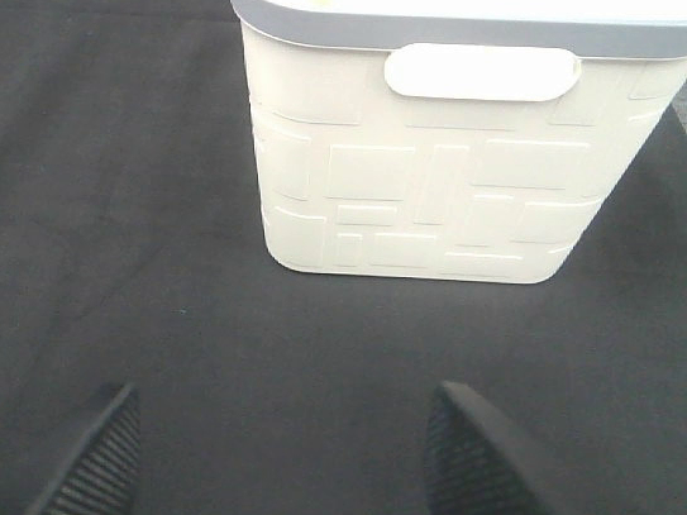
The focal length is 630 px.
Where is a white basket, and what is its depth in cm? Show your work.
Pixel: (434, 172)
Edge pixels: (253, 133), (650, 133)
Span in the image = 650 - 253 = 397 px
Physical span ≈ 21.7 cm
Distance from the camera = focal length * physical span / span in the image = 630 * 21.7 / 397 = 34.4 cm
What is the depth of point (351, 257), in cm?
43.4
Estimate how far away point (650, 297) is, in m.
0.45
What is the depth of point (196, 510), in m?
0.34
